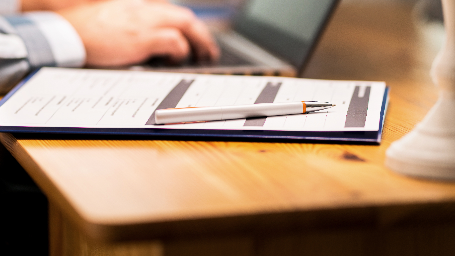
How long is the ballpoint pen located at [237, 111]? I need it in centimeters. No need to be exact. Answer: Approximately 13 cm.
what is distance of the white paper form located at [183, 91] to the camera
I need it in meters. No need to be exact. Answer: I'd say 0.77 m.
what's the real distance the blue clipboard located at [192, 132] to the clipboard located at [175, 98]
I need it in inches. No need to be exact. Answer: Somewhere around 3 in.
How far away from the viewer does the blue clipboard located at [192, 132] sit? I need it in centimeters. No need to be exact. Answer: Looks like 68 cm.
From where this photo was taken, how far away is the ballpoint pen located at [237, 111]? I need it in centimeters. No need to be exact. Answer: It's roughly 70 cm from the lens.
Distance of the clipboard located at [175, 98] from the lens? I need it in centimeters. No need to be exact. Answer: Depth: 75 cm.
